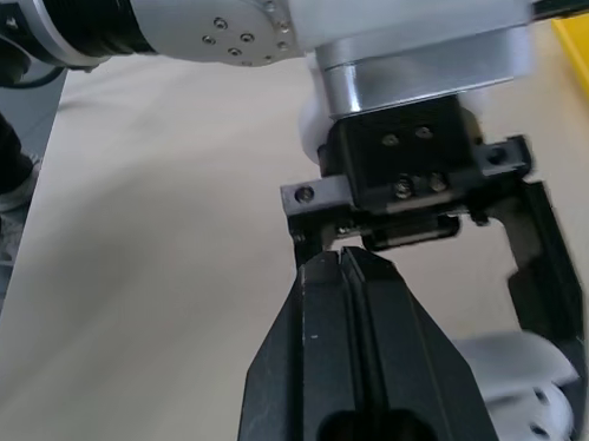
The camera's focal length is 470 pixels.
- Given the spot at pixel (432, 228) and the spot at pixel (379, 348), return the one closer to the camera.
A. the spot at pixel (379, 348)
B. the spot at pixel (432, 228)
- A. the spot at pixel (379, 348)
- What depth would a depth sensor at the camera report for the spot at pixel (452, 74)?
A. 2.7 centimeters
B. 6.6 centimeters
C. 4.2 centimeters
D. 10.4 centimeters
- D. 10.4 centimeters
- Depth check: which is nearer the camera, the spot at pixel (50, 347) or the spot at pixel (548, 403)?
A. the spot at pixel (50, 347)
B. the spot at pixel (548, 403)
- B. the spot at pixel (548, 403)
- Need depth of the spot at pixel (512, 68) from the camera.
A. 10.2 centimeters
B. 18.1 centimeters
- A. 10.2 centimeters
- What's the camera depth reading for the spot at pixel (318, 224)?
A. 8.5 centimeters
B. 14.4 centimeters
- B. 14.4 centimeters
